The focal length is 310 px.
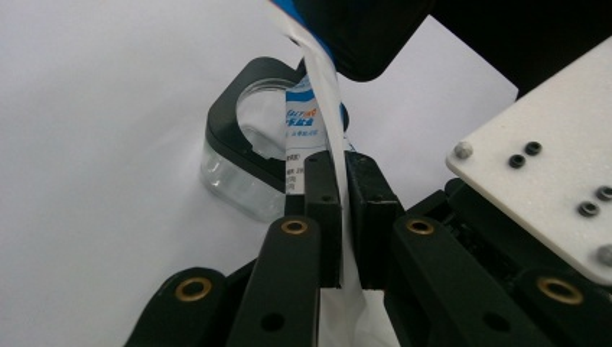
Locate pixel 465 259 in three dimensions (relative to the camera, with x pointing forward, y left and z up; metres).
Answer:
(0.063, -0.032, -0.017)

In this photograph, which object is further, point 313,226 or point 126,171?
point 126,171

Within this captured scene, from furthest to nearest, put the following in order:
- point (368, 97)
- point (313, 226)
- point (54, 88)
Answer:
1. point (368, 97)
2. point (54, 88)
3. point (313, 226)

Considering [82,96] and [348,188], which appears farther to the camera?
[82,96]

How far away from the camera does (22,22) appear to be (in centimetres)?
23.7

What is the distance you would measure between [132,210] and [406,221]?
0.643 feet

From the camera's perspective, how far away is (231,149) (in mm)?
166

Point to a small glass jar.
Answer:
(238,180)

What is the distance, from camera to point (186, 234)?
8.55 inches

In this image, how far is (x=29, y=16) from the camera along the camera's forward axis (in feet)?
0.789

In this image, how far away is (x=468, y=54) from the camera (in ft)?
1.446

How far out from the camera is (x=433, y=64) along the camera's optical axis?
401 mm

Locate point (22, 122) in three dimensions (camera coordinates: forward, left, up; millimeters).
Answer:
(209, 191, 35)

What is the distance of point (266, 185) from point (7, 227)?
0.155 metres

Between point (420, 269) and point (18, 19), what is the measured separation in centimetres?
32.7

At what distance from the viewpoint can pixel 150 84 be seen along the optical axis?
0.253m

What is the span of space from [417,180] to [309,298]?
282mm

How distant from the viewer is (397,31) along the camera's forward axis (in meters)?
0.176
